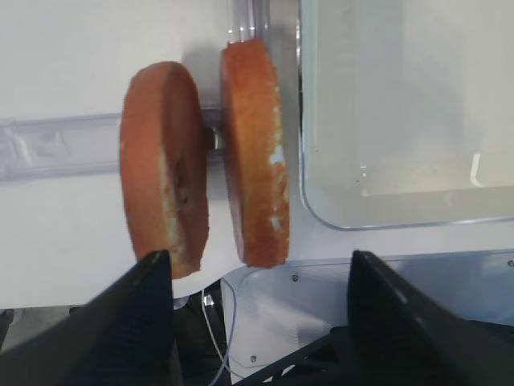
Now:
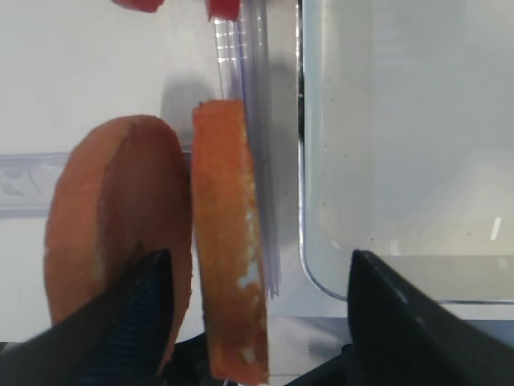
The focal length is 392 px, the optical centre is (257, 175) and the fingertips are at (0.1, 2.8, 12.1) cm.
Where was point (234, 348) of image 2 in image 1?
[263, 216]
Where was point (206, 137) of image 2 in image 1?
[238, 60]
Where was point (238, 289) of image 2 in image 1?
[269, 164]
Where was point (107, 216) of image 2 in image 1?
[165, 121]
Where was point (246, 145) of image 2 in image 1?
[269, 63]
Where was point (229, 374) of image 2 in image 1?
[258, 244]
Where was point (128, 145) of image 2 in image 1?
[173, 77]
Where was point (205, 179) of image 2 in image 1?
[241, 85]
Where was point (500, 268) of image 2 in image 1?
[446, 200]
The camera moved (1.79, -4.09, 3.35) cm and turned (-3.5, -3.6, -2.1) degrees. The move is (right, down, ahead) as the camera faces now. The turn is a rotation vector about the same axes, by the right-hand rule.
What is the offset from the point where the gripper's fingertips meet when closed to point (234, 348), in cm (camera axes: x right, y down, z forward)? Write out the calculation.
Match in image 1: (263, 216)
Lens distortion: small
Corrected for the turn = (263, 216) rotated by (3.5, 3.6, 2.1) degrees = (287, 193)
Parallax in y = 193 − 348 = -155 px
Pixels from centre = 193 − 175 = 18 px
Depth = (focal length × move down − pixels from centre × move ahead) ÷ parallax = (392 × (-4.09) − 18 × 3.35) ÷ (-155) = (-1603.28 − 60.3) ÷ (-155) = -1663.58 ÷ (-155) = 10.7 cm
Right of the camera = (x − centre x) × depth ÷ focal length = (234 − 257) × 10.7 ÷ 392 = -0.6 cm
Down from the camera = (y − centre y) × depth ÷ focal length = (348 − 175) × 10.7 ÷ 392 = 4.7 cm
From the fingertips = (right, down, depth) − fingertips = (-0.6, 4.7, 10.7) − (0.1, 2.8, 12.1) = (-0.7, 1.9, -1.4) cm
Would the fingertips close on that exact spot? maybe
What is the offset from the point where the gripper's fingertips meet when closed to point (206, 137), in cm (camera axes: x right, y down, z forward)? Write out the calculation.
Match in image 1: (238, 60)
Lens distortion: small
Corrected for the turn = (238, 60) rotated by (3.5, 3.6, 2.1) degrees = (267, 33)
Parallax in y = 33 − 137 = -104 px
Pixels from centre = 33 − 175 = -142 px
Depth = (focal length × move down − pixels from centre × move ahead) ÷ parallax = (392 × (-4.09) − (-142) × 3.35) ÷ (-104) = (-1603.28 − (-475.7)) ÷ (-104) = -1127.58 ÷ (-104) = 10.8 cm
Right of the camera = (x − centre x) × depth ÷ focal length = (206 − 257) × 10.8 ÷ 392 = -1.4 cm
Down from the camera = (y − centre y) × depth ÷ focal length = (137 − 175) × 10.8 ÷ 392 = -1.0 cm
From the fingertips = (right, down, depth) − fingertips = (-1.4, -1.0, 10.8) − (0.1, 2.8, 12.1) = (-1.5, -3.8, -1.3) cm
Would the fingertips close on that exact spot? no
